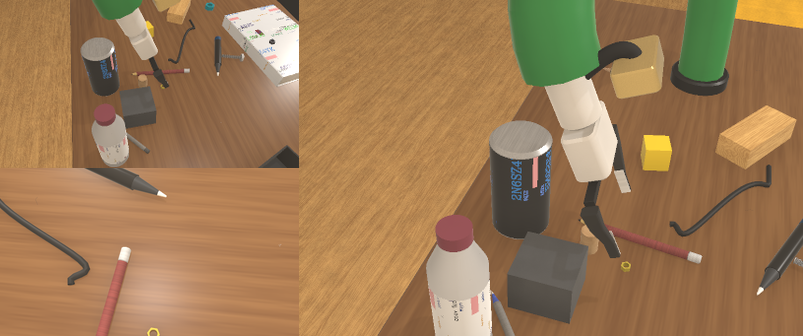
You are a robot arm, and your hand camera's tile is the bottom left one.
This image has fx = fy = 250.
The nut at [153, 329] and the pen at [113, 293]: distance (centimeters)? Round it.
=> 5 centimeters
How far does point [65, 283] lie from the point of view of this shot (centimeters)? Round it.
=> 24 centimeters
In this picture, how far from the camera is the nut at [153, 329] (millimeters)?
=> 217 millimeters
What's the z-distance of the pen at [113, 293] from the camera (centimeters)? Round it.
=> 22 centimeters
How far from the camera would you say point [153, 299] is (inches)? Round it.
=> 9 inches
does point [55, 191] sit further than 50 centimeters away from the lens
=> no
